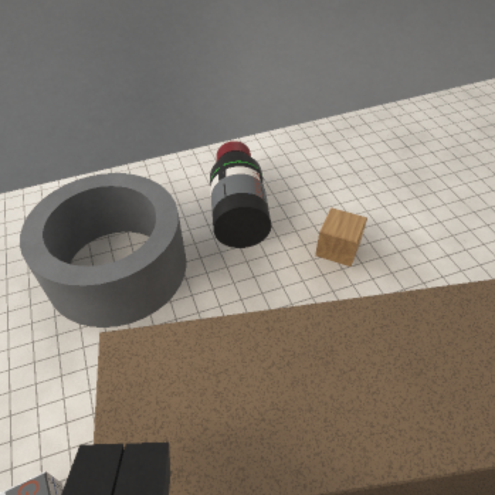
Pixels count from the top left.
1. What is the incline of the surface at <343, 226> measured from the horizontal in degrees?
About 0°.
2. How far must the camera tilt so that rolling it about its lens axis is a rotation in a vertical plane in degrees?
About 48°.
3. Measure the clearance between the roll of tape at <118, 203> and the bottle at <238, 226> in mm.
About 23 mm.
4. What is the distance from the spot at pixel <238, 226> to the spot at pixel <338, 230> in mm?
About 71 mm.
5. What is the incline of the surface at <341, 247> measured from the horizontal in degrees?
About 90°.
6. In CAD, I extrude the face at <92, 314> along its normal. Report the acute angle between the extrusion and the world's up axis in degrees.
About 90°.
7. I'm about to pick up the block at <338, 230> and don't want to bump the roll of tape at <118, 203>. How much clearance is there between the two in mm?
About 98 mm.
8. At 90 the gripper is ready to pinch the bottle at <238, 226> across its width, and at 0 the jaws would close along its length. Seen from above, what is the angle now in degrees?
About 88°.
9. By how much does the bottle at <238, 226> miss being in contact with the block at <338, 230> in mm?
About 35 mm.
